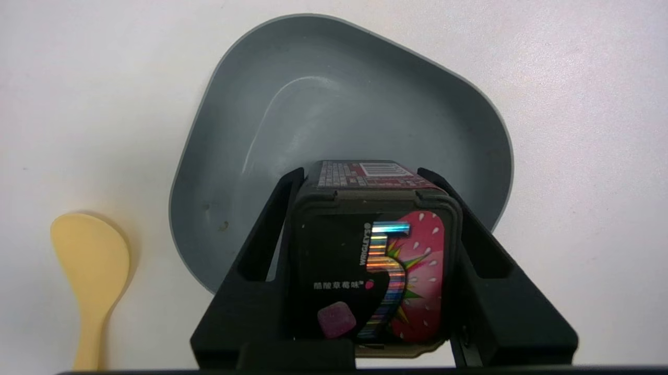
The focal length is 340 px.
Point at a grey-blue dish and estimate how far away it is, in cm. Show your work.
Location: (323, 92)
Edges: (177, 170), (486, 99)
Apparent size = sqrt((486 - 177)^2 + (170 - 99)^2) = 317 px
Physical size ≈ 13.3 cm
Distance from the camera = focal length * physical size / apparent size = 340 * 13.3 / 317 = 14.3 cm
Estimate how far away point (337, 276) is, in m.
0.092
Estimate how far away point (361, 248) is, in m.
0.090
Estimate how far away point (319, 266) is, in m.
0.091
